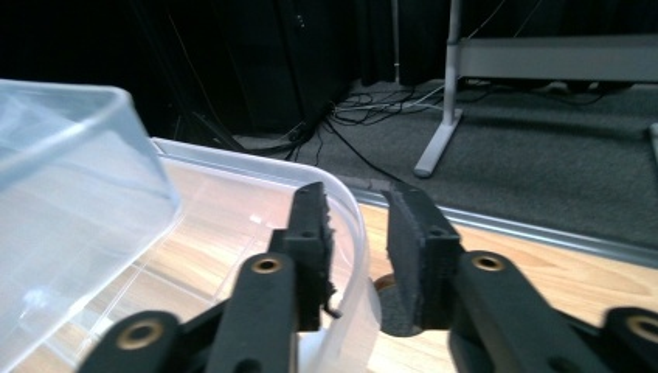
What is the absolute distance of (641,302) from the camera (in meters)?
0.20

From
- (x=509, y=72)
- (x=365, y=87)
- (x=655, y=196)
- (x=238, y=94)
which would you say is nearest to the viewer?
(x=655, y=196)

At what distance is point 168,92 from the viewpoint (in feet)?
4.47

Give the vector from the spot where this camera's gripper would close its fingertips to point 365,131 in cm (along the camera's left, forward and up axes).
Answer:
(-17.5, 152.7, 28.2)

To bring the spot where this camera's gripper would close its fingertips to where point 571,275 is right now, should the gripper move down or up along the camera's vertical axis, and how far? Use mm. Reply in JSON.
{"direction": "down", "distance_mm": 51}

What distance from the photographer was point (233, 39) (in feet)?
4.54

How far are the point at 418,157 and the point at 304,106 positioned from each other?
553mm

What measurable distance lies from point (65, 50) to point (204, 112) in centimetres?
50.5

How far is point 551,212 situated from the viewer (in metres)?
1.09

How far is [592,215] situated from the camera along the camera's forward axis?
1054 mm

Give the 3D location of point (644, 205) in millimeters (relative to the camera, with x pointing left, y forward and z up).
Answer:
(-990, 1044, -57)

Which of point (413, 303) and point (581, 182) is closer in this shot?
point (413, 303)

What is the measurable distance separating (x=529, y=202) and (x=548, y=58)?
540mm

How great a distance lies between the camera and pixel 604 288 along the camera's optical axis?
0.21 meters

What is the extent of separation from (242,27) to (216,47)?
14.7cm

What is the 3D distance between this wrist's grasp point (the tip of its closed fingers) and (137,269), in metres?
0.26

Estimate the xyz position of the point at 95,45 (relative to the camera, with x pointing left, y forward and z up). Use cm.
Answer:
(80.9, 116.3, 49.4)

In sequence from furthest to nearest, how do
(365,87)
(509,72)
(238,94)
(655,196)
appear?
(365,87), (238,94), (509,72), (655,196)

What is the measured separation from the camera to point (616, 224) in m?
1.01

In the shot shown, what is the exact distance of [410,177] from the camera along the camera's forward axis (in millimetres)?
1330

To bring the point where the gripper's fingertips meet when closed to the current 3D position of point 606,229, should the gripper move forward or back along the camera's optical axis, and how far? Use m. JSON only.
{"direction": "forward", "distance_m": 0.896}

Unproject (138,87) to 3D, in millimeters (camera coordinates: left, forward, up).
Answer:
(743, 1317, 393)

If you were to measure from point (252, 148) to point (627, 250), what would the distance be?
143.0cm

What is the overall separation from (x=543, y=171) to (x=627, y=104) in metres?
0.61

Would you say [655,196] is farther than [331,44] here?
No

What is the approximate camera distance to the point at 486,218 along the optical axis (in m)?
1.11
